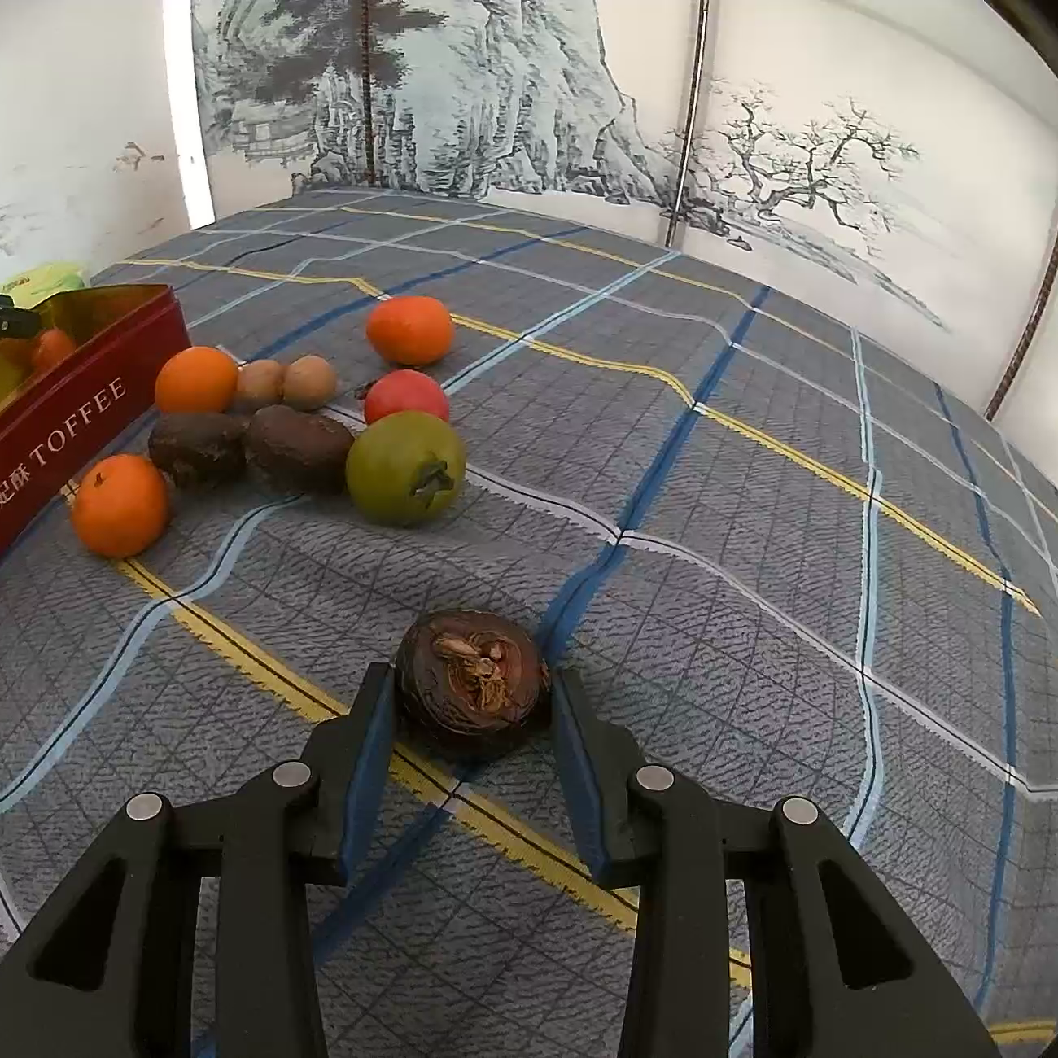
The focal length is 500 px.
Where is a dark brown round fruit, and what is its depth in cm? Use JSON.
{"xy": [470, 674], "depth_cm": 10.6}
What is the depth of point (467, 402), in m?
0.213
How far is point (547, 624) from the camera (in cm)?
14.0
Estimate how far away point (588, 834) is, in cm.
7.2
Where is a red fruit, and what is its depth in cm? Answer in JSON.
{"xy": [403, 391], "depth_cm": 17.5}
